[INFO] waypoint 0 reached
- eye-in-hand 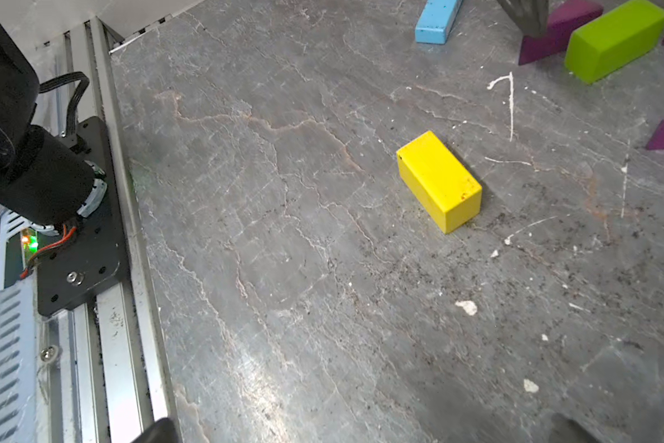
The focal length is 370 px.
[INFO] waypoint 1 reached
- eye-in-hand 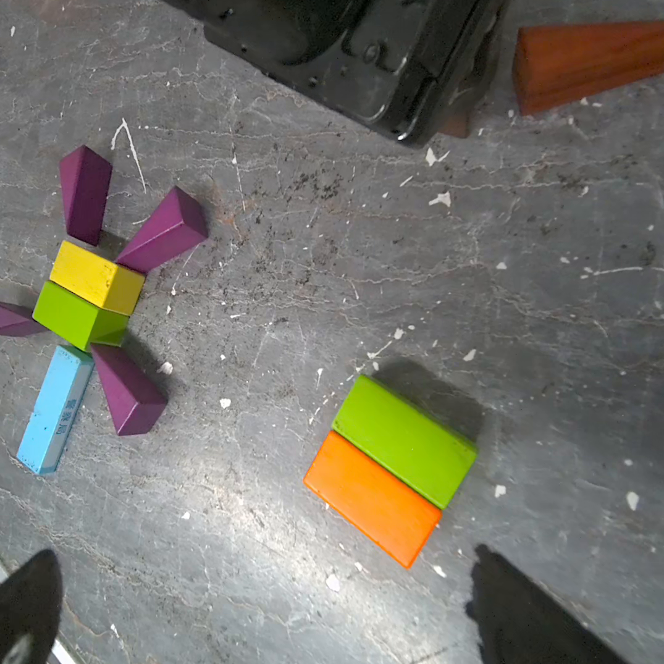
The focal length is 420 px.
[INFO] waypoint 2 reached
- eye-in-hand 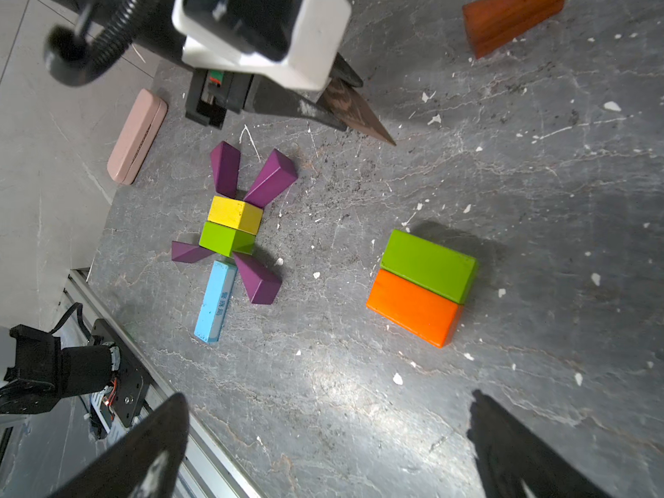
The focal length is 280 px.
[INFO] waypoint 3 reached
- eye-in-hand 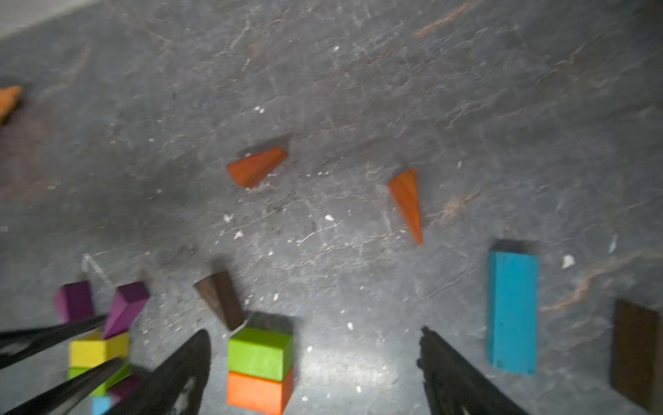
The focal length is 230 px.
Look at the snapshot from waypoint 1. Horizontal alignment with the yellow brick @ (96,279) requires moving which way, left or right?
left
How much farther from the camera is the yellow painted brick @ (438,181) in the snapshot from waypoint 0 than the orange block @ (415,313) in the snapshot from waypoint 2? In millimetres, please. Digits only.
43
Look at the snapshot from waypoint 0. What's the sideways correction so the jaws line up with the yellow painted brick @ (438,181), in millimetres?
right: 42
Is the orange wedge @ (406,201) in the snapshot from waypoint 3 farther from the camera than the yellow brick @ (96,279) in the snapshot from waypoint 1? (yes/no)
no
